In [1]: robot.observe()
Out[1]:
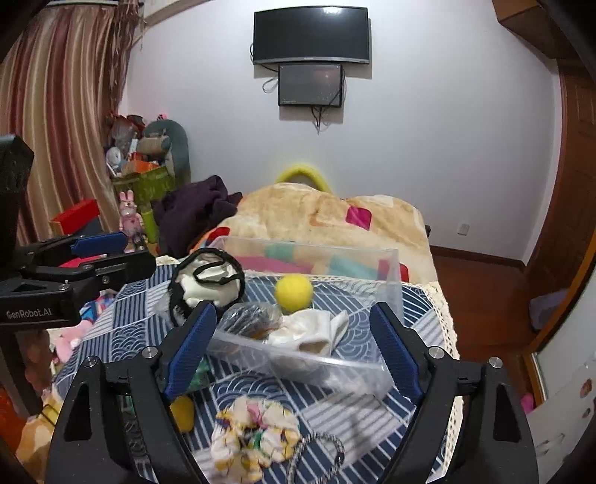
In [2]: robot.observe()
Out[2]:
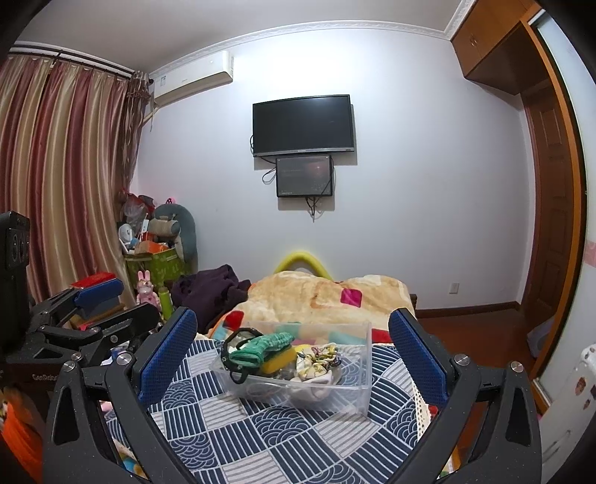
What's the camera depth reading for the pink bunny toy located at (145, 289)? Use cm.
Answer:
103
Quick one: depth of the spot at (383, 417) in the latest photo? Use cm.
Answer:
25
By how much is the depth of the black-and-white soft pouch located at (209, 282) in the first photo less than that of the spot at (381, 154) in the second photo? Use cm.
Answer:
119
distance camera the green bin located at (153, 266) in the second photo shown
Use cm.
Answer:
149
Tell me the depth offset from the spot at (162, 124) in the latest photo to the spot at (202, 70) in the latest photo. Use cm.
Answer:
-32
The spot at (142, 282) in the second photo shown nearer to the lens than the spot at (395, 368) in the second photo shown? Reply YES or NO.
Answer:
NO
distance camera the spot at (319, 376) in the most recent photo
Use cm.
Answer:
30
